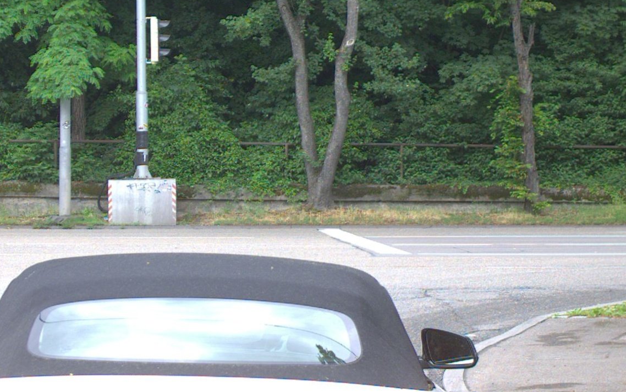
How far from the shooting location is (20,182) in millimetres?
40577

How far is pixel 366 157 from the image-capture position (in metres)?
41.4

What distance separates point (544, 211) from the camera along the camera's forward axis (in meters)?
40.2

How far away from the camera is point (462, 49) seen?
43.4m

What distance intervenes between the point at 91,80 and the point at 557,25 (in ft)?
36.0

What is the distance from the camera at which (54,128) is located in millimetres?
41255

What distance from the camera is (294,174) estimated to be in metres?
41.1

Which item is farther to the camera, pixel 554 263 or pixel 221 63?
pixel 221 63

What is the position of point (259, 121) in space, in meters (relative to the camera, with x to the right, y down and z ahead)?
(-1.23, -1.72, 43.74)

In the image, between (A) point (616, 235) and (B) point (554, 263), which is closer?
(B) point (554, 263)

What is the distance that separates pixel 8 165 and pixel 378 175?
8129 millimetres

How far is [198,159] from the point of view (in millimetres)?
40965

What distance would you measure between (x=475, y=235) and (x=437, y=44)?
7639 millimetres

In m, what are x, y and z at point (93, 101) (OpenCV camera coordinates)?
(-4.86, -2.09, 41.72)

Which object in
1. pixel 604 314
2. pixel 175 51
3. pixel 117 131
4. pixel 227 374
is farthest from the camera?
pixel 117 131

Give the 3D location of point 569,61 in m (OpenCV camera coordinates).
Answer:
(5.64, -2.94, 41.86)

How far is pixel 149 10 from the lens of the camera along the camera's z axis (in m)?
44.7

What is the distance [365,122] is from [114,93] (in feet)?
20.7

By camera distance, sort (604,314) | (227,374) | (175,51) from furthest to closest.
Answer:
(175,51)
(604,314)
(227,374)

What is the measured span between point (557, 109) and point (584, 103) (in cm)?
143

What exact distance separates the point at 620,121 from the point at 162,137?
10061mm

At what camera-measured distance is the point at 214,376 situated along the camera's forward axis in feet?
15.5

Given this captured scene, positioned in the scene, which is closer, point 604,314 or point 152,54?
point 604,314
